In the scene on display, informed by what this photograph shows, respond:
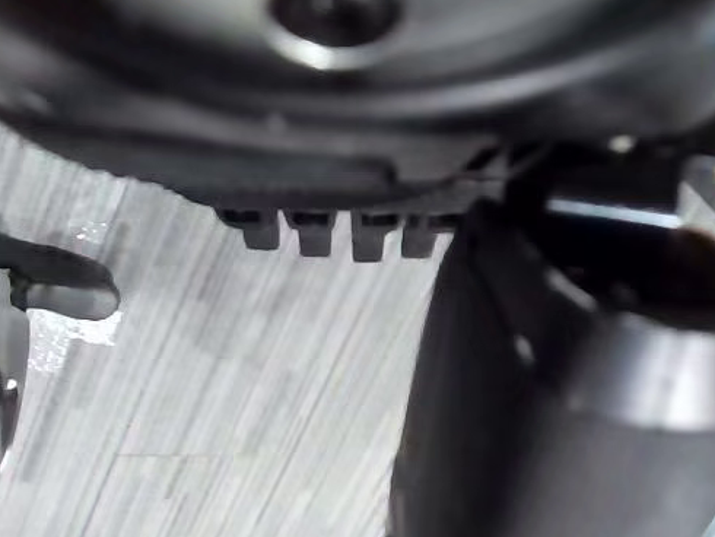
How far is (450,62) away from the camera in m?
0.05

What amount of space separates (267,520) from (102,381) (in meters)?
0.51

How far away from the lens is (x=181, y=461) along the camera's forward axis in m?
0.78

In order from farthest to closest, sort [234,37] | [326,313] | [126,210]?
1. [326,313]
2. [126,210]
3. [234,37]

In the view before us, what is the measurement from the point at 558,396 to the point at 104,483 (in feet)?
2.92

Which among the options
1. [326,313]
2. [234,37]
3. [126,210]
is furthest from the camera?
[326,313]

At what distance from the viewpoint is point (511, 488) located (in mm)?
55

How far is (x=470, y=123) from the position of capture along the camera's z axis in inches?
1.98

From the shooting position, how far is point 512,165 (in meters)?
0.06

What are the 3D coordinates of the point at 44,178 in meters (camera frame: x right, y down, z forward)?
(-0.410, -0.117, 0.560)

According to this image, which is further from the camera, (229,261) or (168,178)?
(229,261)

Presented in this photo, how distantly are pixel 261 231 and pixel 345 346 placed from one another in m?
0.75

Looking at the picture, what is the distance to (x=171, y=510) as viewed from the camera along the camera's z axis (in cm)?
81.5

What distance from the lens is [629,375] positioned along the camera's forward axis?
4.6cm

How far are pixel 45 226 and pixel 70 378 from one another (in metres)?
0.23

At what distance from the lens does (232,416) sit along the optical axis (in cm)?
79.4

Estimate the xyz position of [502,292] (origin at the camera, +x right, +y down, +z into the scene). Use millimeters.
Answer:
(18, 3, 55)

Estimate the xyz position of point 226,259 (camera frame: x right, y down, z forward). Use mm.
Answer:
(-204, -14, 677)

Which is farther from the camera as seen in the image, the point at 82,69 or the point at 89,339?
the point at 89,339

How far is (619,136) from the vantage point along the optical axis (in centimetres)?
5.2

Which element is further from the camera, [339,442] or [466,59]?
[339,442]

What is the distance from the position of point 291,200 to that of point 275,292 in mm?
666

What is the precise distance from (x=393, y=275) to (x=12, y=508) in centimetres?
73.6
